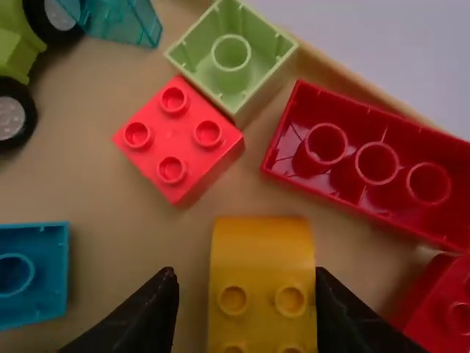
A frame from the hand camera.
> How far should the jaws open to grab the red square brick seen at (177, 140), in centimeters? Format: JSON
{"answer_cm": 3.4}
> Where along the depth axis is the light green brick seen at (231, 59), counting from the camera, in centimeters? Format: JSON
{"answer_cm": 10.2}
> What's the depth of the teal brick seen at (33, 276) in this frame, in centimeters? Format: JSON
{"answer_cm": 9.3}
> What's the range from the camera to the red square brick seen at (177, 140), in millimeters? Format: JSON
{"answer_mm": 92}
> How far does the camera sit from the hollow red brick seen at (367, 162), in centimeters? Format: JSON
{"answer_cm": 9.4}
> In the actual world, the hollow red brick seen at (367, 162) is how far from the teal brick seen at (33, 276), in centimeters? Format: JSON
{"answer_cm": 11.6}
